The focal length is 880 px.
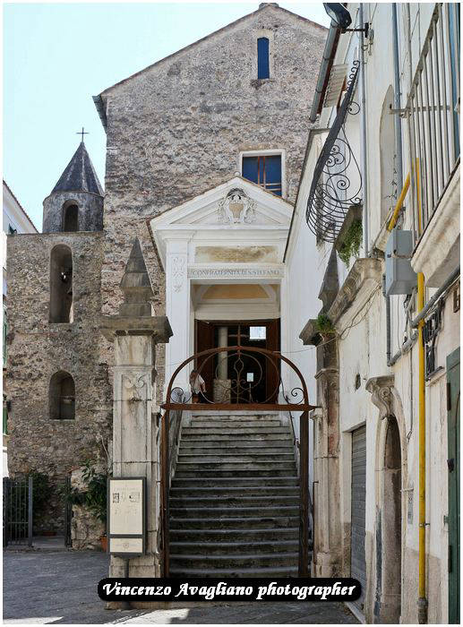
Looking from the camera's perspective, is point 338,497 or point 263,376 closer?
point 338,497

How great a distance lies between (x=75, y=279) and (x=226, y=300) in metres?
5.43

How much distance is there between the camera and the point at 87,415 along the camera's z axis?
2436 cm

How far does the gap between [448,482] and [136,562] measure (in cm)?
603

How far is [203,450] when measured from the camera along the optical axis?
1603 cm

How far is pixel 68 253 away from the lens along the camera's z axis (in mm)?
26344

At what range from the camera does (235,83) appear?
2430 cm

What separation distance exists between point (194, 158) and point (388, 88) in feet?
53.2

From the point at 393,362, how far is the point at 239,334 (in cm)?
1460

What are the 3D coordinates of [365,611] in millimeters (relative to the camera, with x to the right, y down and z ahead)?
(1315, 2915, 8633)

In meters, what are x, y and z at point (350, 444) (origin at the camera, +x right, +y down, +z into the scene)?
(1.48, 1.63, 10.97)

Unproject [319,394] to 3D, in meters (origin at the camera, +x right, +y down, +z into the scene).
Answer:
(1.18, 1.09, 11.82)

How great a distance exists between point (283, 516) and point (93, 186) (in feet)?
61.4

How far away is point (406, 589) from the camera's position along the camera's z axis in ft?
22.1

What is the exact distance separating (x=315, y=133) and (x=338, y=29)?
230cm

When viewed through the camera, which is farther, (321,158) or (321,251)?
(321,251)

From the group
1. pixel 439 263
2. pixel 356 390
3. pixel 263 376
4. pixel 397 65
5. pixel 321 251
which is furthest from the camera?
pixel 263 376

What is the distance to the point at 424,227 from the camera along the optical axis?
5.34 metres

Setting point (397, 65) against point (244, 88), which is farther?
point (244, 88)

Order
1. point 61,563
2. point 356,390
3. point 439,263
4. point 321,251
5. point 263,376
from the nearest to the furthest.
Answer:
point 439,263 < point 356,390 < point 321,251 < point 61,563 < point 263,376

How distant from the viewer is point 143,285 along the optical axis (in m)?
11.3

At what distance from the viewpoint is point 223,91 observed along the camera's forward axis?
24.3m

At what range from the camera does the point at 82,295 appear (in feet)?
82.1
